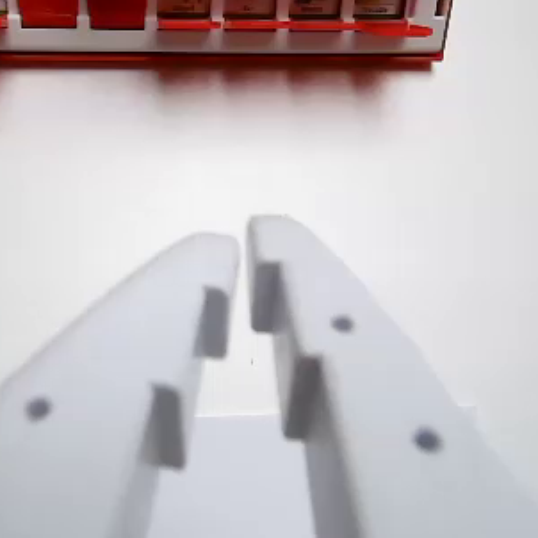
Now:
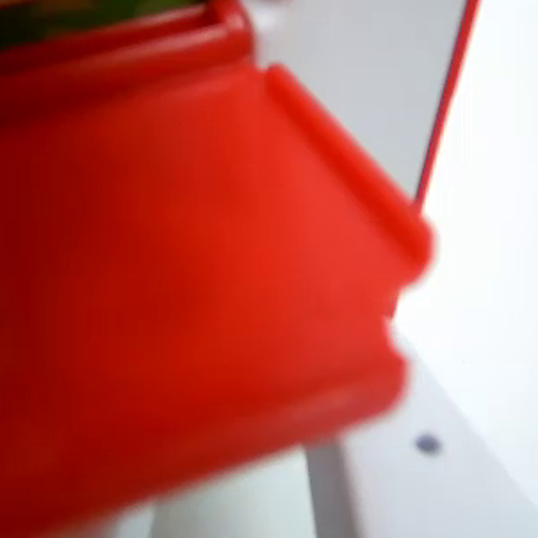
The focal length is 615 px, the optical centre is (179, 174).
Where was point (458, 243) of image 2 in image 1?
[469, 55]
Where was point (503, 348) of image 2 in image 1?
[481, 85]
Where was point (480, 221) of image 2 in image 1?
[477, 52]
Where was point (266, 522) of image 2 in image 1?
[396, 108]
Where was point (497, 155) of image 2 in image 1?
[485, 37]
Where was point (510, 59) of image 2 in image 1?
[492, 14]
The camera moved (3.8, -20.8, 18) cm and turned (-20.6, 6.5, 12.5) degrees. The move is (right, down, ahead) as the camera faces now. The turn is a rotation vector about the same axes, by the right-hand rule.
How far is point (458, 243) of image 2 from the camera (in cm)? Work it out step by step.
Match in image 1: (469, 55)
Lens distortion: small
With the camera's turn undone = (469, 55) rotated by (20.6, -6.5, -12.5) degrees = (366, -254)
Shift in y = -254 - 243 = -497 px
Pixels from centre = -254 - 174 = -428 px
Depth = (focal length × move down - pixels from centre × move ahead) / shift = (615 × (-20.8) - (-428) × 18) / (-497) = (-12792 - (-7704)) / (-497) = -5088 / (-497) = 10.2 cm
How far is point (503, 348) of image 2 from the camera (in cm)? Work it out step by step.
Match in image 1: (481, 85)
Lens distortion: small
With the camera's turn undone = (481, 85) rotated by (20.6, -6.5, -12.5) degrees = (381, -218)
Shift in y = -218 - 348 = -566 px
Pixels from centre = -218 - 174 = -392 px
Depth = (focal length × move down - pixels from centre × move ahead) / shift = (615 × (-20.8) - (-392) × 18) / (-566) = (-12792 - (-7056)) / (-566) = -5736 / (-566) = 10.1 cm
